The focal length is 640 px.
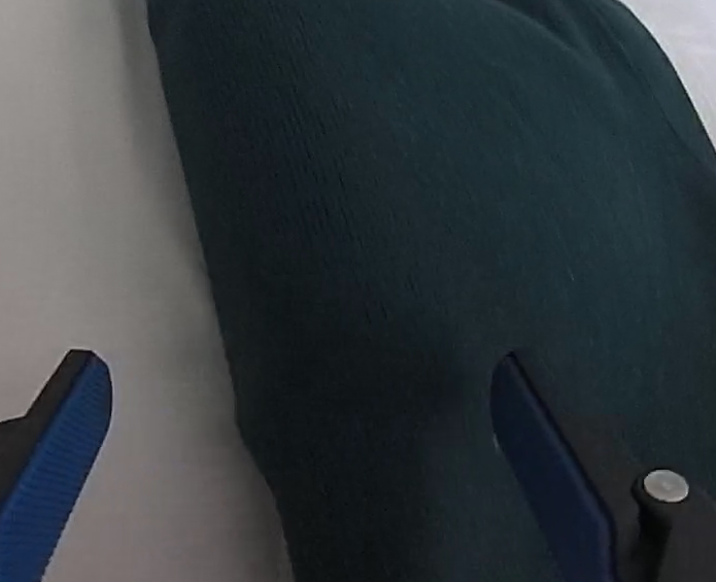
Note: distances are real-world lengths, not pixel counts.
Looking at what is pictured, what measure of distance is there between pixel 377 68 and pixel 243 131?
1.61 inches

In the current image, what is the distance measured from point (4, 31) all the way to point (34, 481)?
6.23 inches

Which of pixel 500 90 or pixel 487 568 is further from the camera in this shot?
pixel 500 90

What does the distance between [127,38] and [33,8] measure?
35 millimetres

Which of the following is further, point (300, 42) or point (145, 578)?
point (300, 42)

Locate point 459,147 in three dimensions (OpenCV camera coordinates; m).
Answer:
(0.028, -0.038, 0.168)

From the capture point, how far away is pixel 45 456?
0.079 metres

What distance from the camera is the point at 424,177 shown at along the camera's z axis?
0.158 meters

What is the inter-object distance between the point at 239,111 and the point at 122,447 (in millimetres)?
88

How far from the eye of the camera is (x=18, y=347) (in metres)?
0.138

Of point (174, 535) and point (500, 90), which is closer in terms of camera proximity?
point (174, 535)

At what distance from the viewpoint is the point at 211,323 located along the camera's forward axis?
0.541ft

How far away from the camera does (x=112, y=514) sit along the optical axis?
0.441ft

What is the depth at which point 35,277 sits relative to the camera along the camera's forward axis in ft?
0.481

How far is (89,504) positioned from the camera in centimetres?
13.3

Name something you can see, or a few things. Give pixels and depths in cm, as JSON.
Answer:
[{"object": "dark green knitted garment", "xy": [432, 197], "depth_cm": 15.7}]

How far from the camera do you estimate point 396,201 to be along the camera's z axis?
0.497 feet

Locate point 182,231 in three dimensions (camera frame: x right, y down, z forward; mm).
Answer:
(-49, -16, 172)
